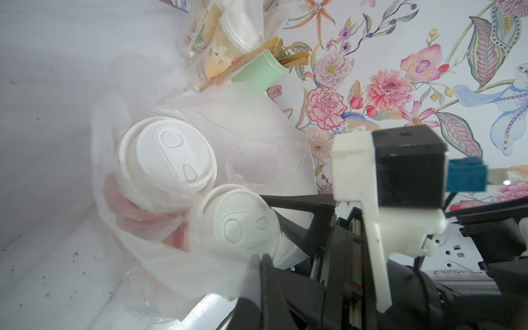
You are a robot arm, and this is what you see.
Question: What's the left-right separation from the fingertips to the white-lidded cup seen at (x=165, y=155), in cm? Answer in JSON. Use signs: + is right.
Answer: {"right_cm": -7.8}

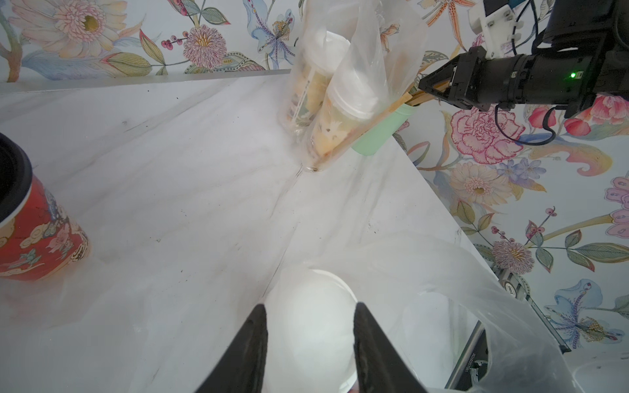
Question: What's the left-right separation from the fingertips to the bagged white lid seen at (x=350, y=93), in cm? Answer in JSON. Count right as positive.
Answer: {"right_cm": 5.5}

